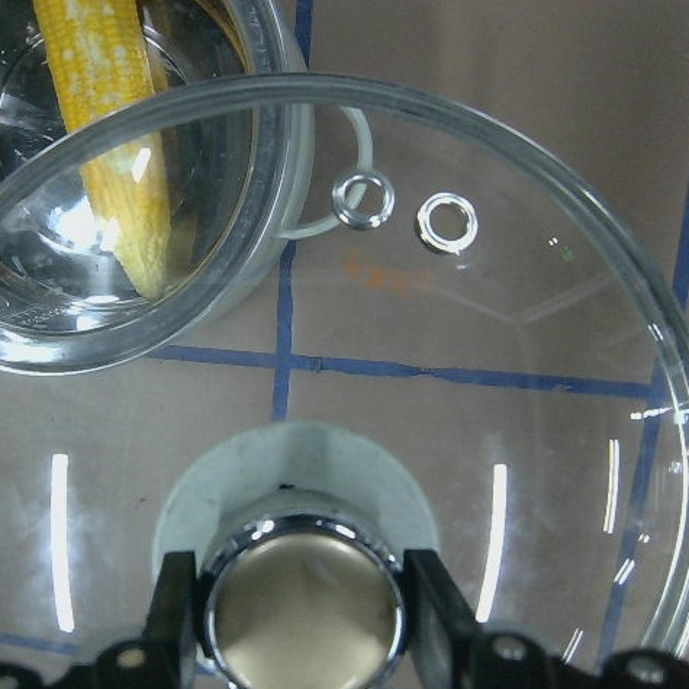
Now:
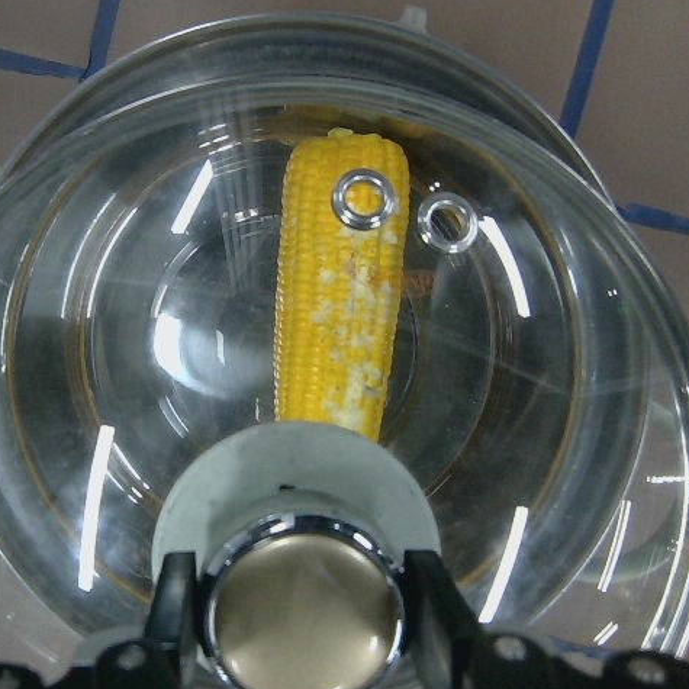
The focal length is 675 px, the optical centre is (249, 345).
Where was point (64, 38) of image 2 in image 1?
out of view
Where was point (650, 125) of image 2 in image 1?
out of view
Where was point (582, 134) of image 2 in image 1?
out of view
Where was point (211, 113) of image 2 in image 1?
out of view
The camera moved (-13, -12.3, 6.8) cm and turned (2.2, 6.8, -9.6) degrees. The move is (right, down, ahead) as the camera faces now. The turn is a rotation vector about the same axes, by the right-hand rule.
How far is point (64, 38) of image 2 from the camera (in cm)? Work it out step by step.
In image 1: out of view, so can't triangulate
Depth ≈ 34.4 cm
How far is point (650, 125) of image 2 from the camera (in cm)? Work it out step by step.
In image 1: out of view, so can't triangulate
Depth ≈ 33.6 cm
